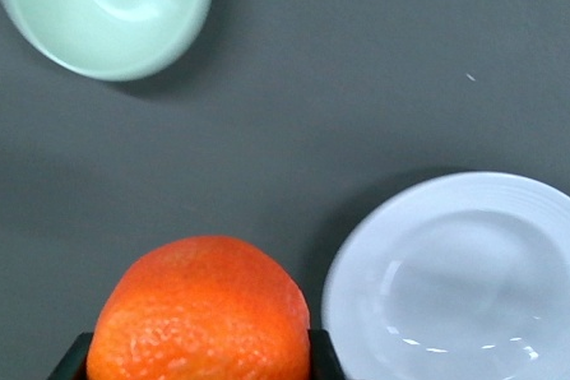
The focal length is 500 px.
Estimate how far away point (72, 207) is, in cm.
41.8
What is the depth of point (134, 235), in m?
0.422
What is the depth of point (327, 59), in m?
0.370
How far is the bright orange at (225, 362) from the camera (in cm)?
13.7
